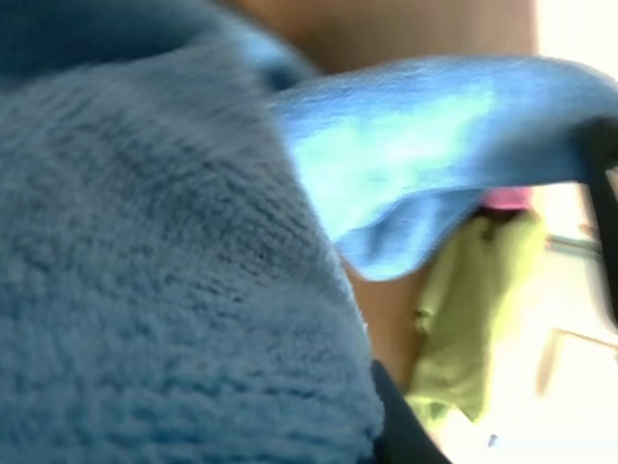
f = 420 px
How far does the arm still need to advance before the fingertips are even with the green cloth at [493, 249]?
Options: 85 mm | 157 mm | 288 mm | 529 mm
288 mm
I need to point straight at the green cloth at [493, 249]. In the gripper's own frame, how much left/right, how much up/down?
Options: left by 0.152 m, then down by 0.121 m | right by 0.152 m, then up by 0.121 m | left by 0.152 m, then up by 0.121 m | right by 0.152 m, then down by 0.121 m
right by 0.152 m, then down by 0.121 m
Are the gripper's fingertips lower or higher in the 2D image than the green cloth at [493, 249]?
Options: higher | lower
lower
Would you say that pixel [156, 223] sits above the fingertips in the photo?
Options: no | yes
yes
